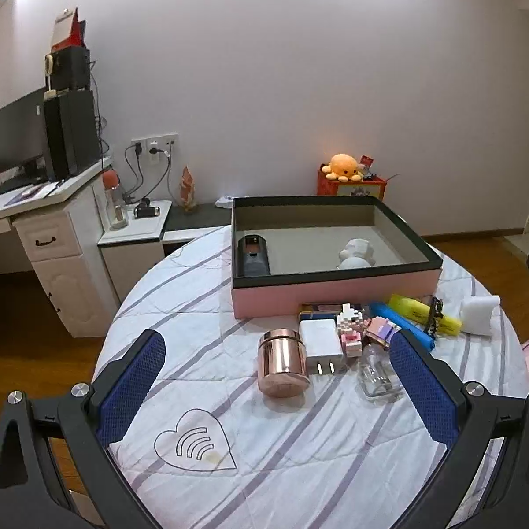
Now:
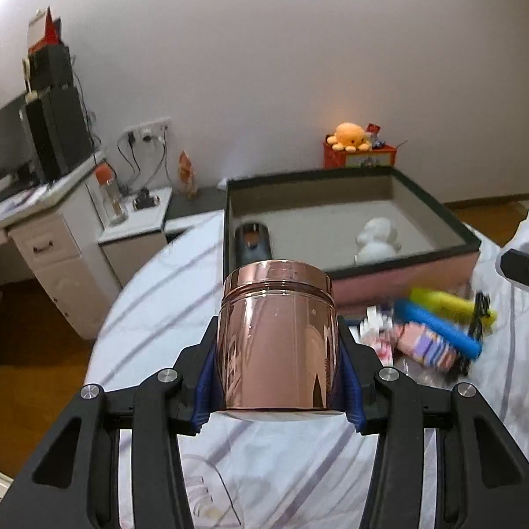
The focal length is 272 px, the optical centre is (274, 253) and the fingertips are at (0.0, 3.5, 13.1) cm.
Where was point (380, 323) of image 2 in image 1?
[352, 315]
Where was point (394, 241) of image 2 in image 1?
[370, 257]
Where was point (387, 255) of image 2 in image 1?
[363, 266]
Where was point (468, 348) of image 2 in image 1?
[423, 339]
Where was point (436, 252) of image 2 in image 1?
[404, 266]
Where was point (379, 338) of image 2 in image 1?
[351, 326]
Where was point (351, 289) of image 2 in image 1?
[332, 289]
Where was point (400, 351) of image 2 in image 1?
[368, 336]
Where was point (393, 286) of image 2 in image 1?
[366, 290]
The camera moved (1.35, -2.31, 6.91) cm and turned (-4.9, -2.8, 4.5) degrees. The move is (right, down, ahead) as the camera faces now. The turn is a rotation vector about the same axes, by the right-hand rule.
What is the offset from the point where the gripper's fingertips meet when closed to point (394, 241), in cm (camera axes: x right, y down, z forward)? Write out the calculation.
In image 1: (370, 257)
Lens distortion: small
With the camera's turn undone = (370, 257) rotated by (4.9, 2.8, -4.5) degrees = (385, 225)
Shift in y = 225 - 241 = -16 px
Pixels from centre = 225 - 253 = -28 px
Depth = (focal length × move down - pixels from centre × move ahead) / shift = (272 × (-2.31) - (-28) × 6.91) / (-16) = (-628.32 - (-193.48)) / (-16) = -434.84 / (-16) = 27.2 cm
Right of the camera ≈ 12.9 cm
Down from the camera ≈ -1.3 cm
Offset = (right, down, depth) - fingertips = (12.9, -1.3, 27.2) - (0.0, 3.5, 13.1) = (12.9, -4.8, 14.1) cm
Between the fingers? no
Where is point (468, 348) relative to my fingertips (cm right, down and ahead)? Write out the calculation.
In image 1: (423, 339)
Lens distortion: too large to triangulate
Depth ≈ 17.1 cm
Right of the camera ≈ 15.9 cm
Down from the camera ≈ 7.8 cm
Offset = (right, down, depth) - fingertips = (15.9, 7.8, 17.1) - (0.0, 3.5, 13.1) = (15.9, 4.3, 4.0) cm
Between the fingers? no
